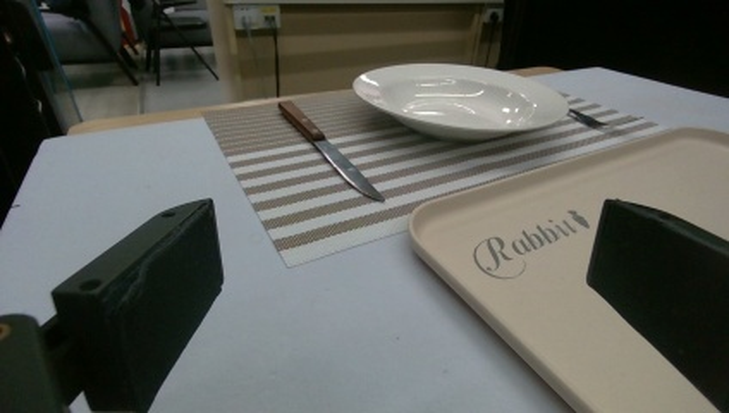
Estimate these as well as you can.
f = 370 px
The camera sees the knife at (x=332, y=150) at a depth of 32.4 centimeters.
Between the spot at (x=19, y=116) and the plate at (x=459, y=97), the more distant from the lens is the spot at (x=19, y=116).
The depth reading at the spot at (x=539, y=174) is 28.3 centimeters.
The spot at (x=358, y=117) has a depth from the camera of 40.2 centimeters.
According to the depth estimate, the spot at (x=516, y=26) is 152.5 centimeters from the camera.
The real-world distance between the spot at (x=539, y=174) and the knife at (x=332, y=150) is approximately 16.7 centimeters.
